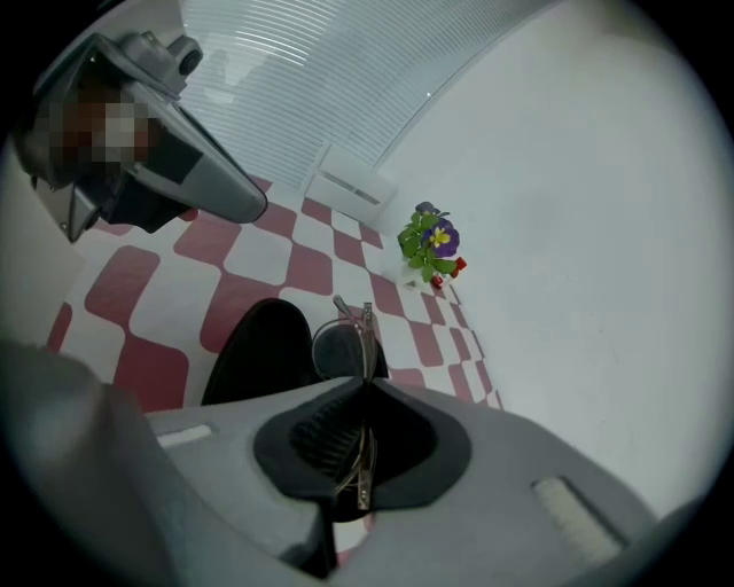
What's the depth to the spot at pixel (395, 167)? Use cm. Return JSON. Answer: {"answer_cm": 62.6}
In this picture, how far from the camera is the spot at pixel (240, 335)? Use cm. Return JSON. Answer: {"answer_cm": 13.0}
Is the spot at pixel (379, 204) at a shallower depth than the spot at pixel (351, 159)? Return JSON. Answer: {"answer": false}
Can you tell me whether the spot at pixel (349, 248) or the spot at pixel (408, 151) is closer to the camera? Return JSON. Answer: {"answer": "spot at pixel (349, 248)"}
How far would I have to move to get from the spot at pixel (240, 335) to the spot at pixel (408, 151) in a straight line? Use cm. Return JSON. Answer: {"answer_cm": 80.1}
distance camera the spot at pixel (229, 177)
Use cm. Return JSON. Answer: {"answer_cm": 6.8}
